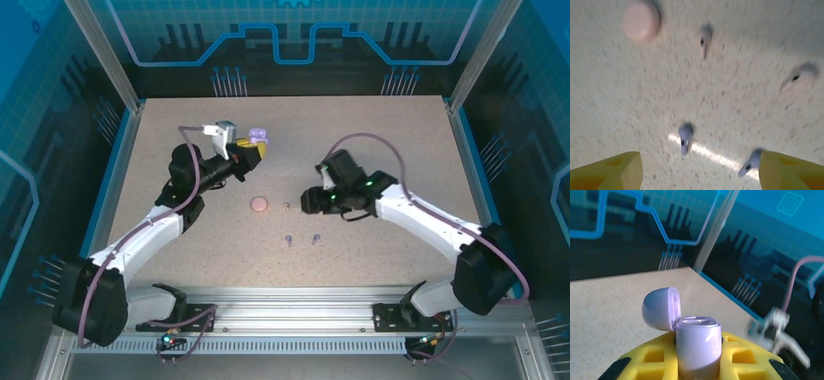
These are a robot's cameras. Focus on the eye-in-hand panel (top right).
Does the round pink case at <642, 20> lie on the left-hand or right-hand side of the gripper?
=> left
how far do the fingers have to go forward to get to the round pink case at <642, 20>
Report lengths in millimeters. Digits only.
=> 183
